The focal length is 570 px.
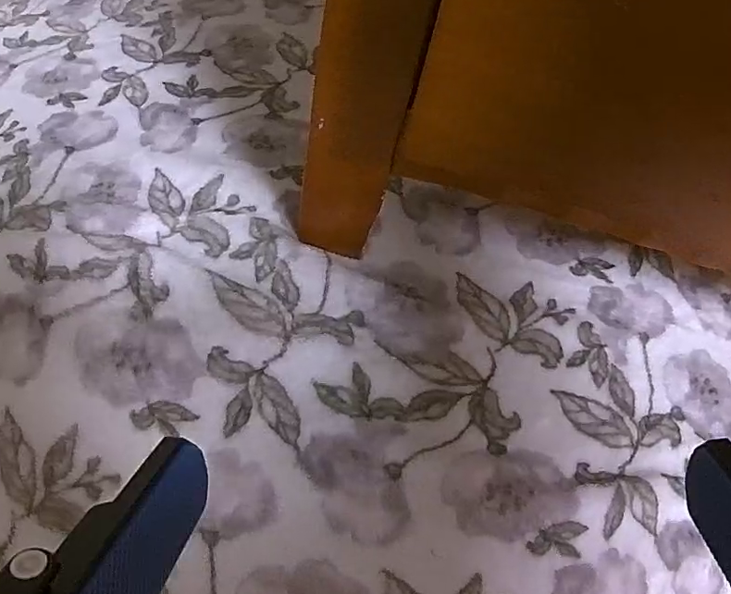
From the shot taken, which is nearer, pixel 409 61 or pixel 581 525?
pixel 409 61

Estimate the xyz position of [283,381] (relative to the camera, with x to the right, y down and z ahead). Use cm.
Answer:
(-4.5, 4.5, 30.3)

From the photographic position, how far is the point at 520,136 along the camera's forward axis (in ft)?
0.763

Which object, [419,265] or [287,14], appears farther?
[287,14]

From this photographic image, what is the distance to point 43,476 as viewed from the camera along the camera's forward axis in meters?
0.255

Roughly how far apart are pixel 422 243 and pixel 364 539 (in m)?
0.189

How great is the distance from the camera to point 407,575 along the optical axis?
0.256 m

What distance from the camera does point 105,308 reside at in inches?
12.22

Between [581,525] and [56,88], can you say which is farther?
[56,88]

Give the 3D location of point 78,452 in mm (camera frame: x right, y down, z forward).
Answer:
(-153, 81, 265)

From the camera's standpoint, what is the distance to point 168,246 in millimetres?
341

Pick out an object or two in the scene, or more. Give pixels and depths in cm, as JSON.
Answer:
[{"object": "floral bedspread", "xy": [353, 348], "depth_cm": 31.8}]

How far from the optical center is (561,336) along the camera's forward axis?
0.339 metres

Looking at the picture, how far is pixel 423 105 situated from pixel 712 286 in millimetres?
296

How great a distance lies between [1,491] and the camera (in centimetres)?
24.5

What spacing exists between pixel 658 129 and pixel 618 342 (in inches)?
6.85

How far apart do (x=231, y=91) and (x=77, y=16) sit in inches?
8.69

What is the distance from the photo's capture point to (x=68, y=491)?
253 mm
